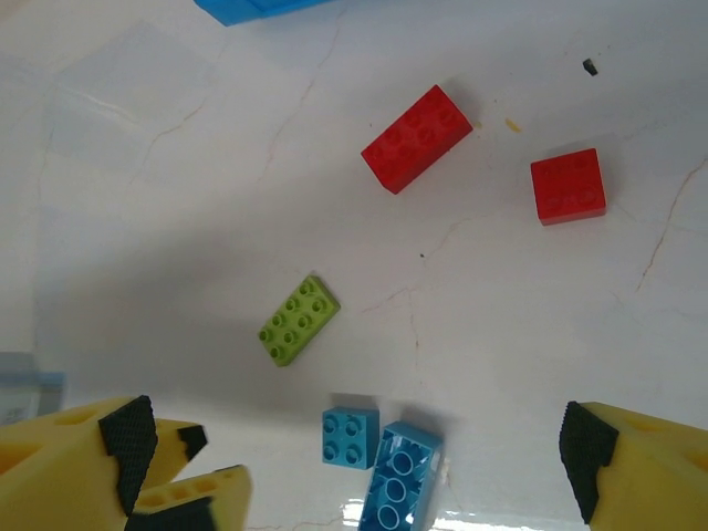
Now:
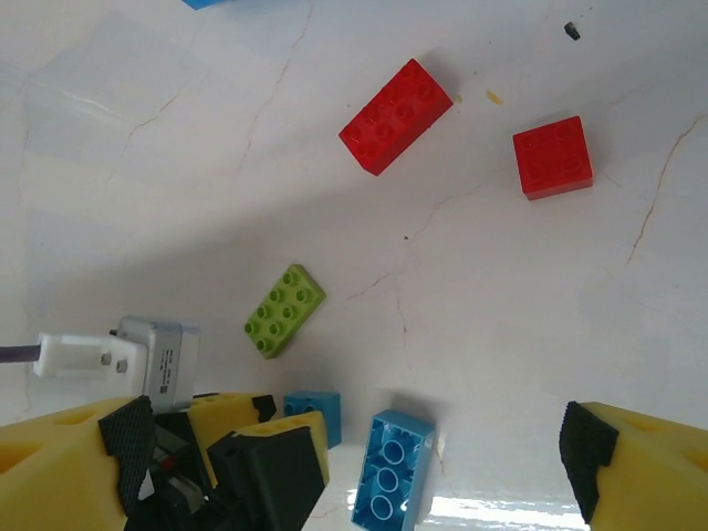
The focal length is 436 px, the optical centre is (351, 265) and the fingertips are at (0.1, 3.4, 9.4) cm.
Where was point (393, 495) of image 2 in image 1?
[400, 505]
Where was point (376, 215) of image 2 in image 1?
[394, 232]
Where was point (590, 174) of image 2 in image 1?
[603, 204]
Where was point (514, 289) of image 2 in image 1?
[526, 310]
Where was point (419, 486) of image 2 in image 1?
[426, 498]
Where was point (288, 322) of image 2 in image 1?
[302, 331]
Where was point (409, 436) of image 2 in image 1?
[419, 448]
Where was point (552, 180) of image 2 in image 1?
[567, 208]
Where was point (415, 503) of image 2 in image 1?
[421, 515]
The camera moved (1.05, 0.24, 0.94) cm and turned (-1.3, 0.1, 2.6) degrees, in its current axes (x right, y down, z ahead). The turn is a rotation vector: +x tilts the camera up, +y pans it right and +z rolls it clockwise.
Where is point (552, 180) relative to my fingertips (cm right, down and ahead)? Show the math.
Same point in image 1: (567, 208)
Lens distortion: small
Without the rotation = (567, 208) rotated by (1.3, -0.1, -2.6) degrees = (564, 188)
Parallax in x = 564 - 552 = 12 px
Pixels from centre = 564 - 351 = 213 px
Depth = (focal length × move right - pixels from centre × move ahead) / parallax = (436 × 1.05 - 213 × 0.94) / 12 = (457.8 - 200.22) / 12 = 257.58 / 12 = 21.5 cm
Right of the camera = (x - centre x) × depth / focal length = (552 - 351) × 21.5 / 436 = 9.9 cm
Down from the camera = (y - centre y) × depth / focal length = (180 - 265) × 21.5 / 436 = -4.2 cm
From the fingertips = (right, down, depth) - fingertips = (9.9, -4.2, 21.5) - (0.1, 3.4, 9.4) = (9.8, -7.6, 12.1) cm
Between the fingers? no
